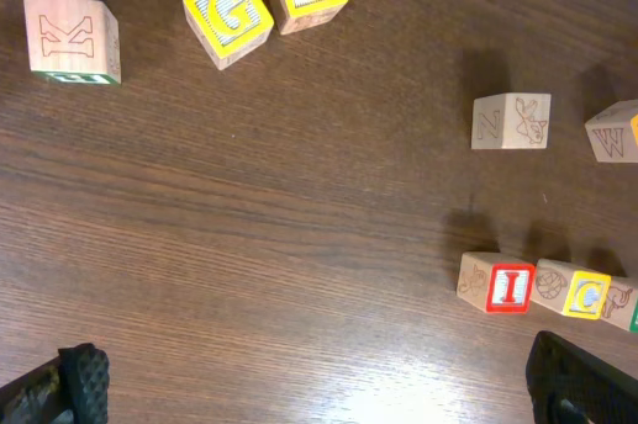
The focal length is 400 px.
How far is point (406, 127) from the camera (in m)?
0.24
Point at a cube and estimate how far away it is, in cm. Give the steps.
Pixel: (509, 115)
Edge pixels: (510, 94), (510, 148)
Size in pixels = 148 - 94 = 54 px
True size: about 2.9 cm
Distance from the camera = focal length * true size / size in pixels = 400 * 2.9 / 54 = 21.5 cm
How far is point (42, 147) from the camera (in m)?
0.20
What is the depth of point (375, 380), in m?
0.26
